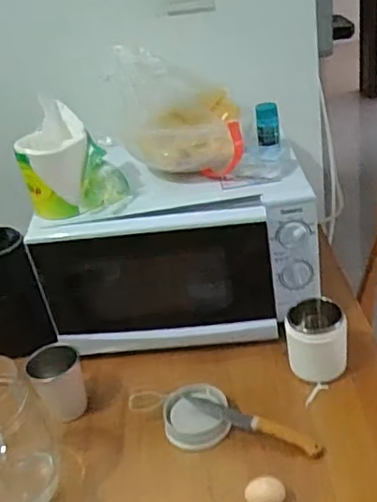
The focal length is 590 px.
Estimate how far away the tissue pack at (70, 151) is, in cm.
92.7
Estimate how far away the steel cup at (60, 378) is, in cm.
89.6
